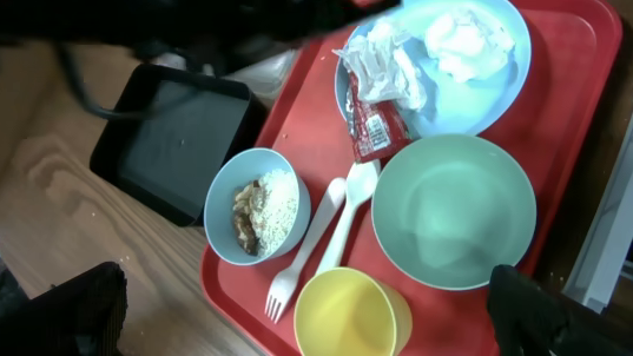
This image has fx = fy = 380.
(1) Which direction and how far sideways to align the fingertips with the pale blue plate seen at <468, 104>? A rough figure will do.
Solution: Right by 6 inches.
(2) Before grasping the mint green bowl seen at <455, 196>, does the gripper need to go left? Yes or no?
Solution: No.
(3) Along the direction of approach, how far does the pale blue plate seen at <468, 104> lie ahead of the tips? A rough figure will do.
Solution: Approximately 10 inches.
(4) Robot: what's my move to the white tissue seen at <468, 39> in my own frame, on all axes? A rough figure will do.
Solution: Right by 6 inches / up by 0 inches / forward by 12 inches.
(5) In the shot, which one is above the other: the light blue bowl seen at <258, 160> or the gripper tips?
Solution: The light blue bowl seen at <258, 160>.
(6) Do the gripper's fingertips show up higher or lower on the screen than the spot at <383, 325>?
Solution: Higher.
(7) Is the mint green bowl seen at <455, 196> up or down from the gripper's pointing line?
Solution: Down.
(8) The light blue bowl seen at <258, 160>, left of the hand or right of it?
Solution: Left.
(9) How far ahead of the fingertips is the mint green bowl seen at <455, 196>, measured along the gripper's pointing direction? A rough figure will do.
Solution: Approximately 8 inches.
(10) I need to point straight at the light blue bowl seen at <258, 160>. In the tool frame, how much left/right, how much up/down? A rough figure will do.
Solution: Left by 2 inches / down by 5 inches.
